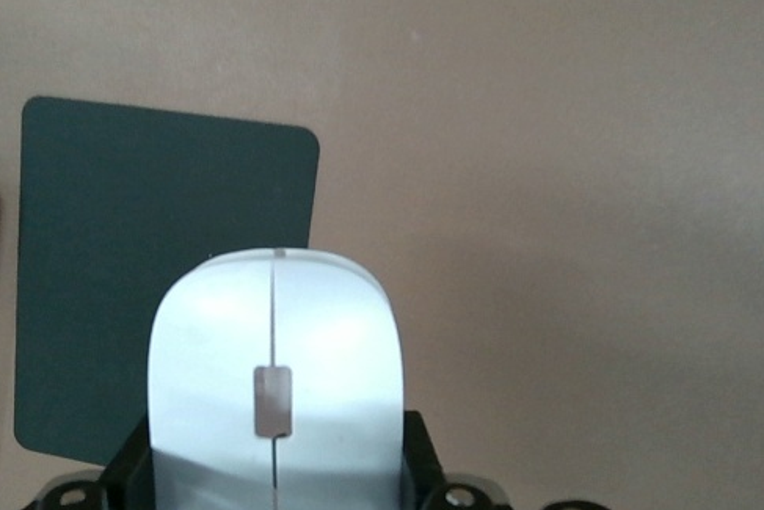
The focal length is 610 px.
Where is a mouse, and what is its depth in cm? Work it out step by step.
Position in the image: (275, 357)
Edge pixels: (149, 423), (402, 423)
Span in the image = 402 - 149 = 253 px
Real span ≈ 5.5 cm
Depth = focal length × real span / span in the image = 610 × 5.5 / 253 = 13.3 cm
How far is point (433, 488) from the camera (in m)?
0.120
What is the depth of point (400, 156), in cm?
29.8
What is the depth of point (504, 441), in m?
0.314
